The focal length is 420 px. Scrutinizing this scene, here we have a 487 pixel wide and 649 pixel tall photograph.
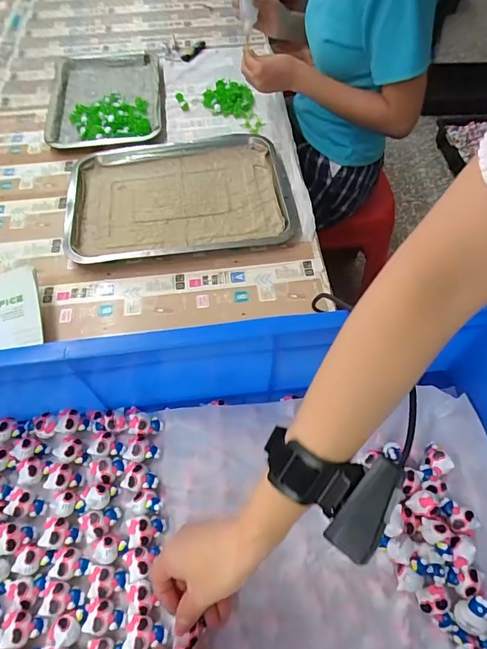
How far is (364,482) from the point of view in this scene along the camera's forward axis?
0.28 m

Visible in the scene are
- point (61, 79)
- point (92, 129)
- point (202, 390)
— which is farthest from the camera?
point (61, 79)

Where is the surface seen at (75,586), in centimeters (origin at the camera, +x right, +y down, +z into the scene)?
(-15.0, 23.4, 37.5)

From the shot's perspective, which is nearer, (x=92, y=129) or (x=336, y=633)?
(x=336, y=633)

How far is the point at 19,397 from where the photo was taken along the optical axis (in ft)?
1.40

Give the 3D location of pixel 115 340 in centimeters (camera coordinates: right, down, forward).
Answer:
(-11.3, 1.4, 37.3)

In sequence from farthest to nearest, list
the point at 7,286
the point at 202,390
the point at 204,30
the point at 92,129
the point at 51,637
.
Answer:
the point at 204,30
the point at 92,129
the point at 7,286
the point at 202,390
the point at 51,637

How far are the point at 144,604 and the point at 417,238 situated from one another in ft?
1.19

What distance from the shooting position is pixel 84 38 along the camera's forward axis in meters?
1.06

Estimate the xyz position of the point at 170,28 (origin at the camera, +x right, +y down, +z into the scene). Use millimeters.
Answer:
(-187, -756, 1073)

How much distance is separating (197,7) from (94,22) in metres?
0.28

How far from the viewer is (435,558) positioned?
0.37m

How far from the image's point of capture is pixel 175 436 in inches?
17.42

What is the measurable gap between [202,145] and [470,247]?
647 millimetres

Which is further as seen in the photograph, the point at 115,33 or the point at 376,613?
the point at 115,33

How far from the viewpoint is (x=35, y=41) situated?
104.0 cm

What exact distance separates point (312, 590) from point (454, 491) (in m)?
0.17

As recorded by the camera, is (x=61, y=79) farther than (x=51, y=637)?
Yes

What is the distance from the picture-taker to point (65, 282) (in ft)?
2.06

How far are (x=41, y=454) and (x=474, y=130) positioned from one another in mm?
2267

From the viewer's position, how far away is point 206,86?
91.4 cm

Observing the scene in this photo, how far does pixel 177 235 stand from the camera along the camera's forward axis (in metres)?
0.68

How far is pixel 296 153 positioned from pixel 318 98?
0.451 feet
